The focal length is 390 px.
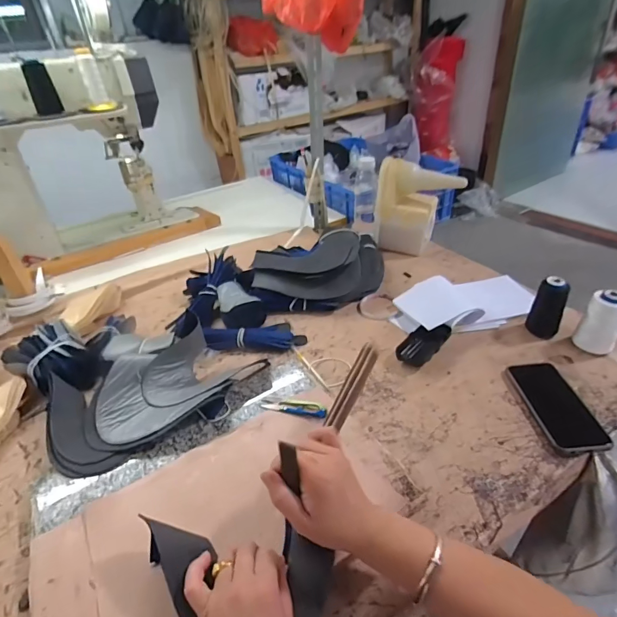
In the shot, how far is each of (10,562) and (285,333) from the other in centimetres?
46.4

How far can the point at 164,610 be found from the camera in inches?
14.66

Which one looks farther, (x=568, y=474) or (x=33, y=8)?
(x=33, y=8)

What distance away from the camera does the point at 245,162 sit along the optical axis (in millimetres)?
2220

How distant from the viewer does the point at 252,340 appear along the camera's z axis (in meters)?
0.695

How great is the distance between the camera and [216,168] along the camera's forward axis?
7.951 ft

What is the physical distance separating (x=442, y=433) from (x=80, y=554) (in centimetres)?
45.6

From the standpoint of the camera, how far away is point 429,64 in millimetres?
2444

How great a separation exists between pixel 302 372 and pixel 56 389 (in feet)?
1.191

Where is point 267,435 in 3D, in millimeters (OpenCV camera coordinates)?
(-55, 171, 528)

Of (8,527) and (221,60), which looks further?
(221,60)

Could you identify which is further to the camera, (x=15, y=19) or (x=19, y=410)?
(x=15, y=19)

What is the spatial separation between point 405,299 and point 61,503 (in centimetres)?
62.2

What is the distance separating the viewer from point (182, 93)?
2157 millimetres

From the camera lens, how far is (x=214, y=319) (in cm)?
77.6

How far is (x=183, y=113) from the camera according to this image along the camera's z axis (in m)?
2.222

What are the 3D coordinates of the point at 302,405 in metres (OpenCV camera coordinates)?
(-0.009, 0.139, 0.557)

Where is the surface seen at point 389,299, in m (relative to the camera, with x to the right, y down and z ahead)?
(0.166, -0.018, 0.798)

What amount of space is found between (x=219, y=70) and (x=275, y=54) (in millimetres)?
341

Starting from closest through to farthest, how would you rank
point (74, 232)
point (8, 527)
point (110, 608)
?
point (110, 608) → point (8, 527) → point (74, 232)

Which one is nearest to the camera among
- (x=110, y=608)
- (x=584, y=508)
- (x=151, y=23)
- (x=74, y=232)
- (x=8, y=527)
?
(x=110, y=608)

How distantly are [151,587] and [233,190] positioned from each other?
118.6cm

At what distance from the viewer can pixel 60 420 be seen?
1.775 feet
